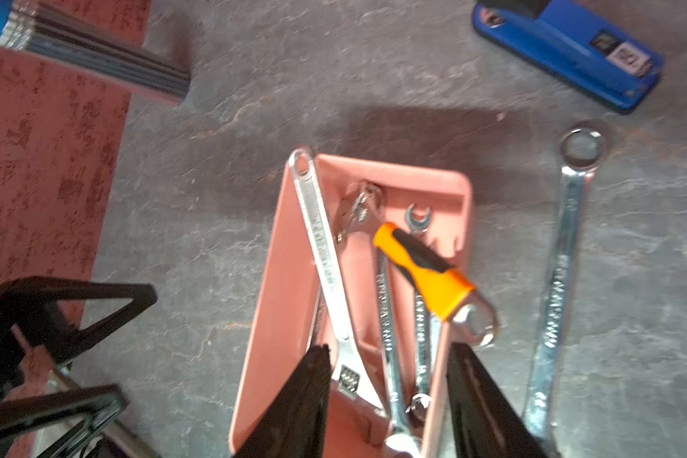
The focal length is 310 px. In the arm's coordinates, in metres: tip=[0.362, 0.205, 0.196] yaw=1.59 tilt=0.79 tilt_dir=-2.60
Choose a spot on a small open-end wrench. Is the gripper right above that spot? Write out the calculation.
Small open-end wrench: at (424, 361)
Spot straight below the gripper: (453, 317)
Error right in the image ≈ -0.052 m
Error up in the image ≈ -0.052 m
Image right, in the arm's axes = (cos(yaw), sin(yaw)) = (cos(1.59), sin(1.59)) = (-0.019, 1.000)
Image up, in the arm's axes = (-sin(yaw), cos(yaw)) = (-1.000, -0.019)
Move = error right · image right + error up · image up = -0.052 · (-0.019, 1.000) + (-0.052) · (-1.000, -0.019) = (0.053, -0.051) m
New position = tip + move = (0.362, 0.205) + (0.053, -0.051) = (0.415, 0.154) m
Length of the move = √(0.053² + (-0.051)²) = 0.074 m
Lined up (within 0.02 m)? 0.074 ≥ 0.02, so no
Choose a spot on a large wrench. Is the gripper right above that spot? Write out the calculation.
Large wrench: at (351, 380)
Spot straight below the gripper: (453, 317)
Error right in the image ≈ -0.113 m
Error up in the image ≈ -0.070 m
Image right, in the arm's axes = (cos(yaw), sin(yaw)) = (cos(1.59), sin(1.59)) = (-0.019, 1.000)
Image up, in the arm's axes = (-sin(yaw), cos(yaw)) = (-1.000, -0.019)
Move = error right · image right + error up · image up = -0.113 · (-0.019, 1.000) + (-0.070) · (-1.000, -0.019) = (0.072, -0.112) m
New position = tip + move = (0.362, 0.205) + (0.072, -0.112) = (0.434, 0.093) m
Length of the move = √(0.072² + (-0.112)²) = 0.133 m
Lined up (within 0.02 m)? 0.133 ≥ 0.02, so no
